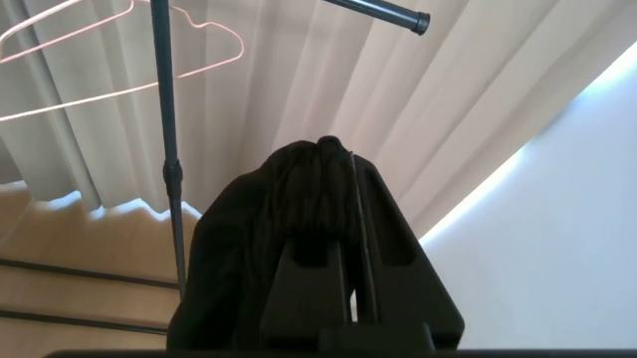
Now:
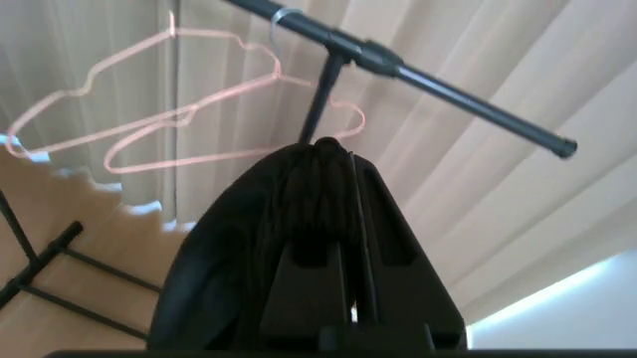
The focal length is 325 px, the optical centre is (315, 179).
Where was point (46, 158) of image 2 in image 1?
out of view
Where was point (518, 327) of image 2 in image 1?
[457, 231]
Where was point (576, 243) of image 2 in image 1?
[492, 141]
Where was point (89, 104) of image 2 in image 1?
out of view
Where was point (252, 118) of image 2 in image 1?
[144, 74]
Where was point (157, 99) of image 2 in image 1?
[29, 72]
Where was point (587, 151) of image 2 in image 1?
[483, 45]
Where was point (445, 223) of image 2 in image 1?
[372, 147]
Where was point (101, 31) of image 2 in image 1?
out of view
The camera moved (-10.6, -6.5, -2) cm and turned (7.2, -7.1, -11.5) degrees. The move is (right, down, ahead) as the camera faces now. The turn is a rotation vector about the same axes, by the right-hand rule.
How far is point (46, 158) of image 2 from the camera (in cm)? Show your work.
In image 1: out of view, so can't triangulate
Depth by eye ≈ 142.4 cm
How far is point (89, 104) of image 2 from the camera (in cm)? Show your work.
In image 1: out of view, so can't triangulate
Depth by eye ≈ 109.5 cm
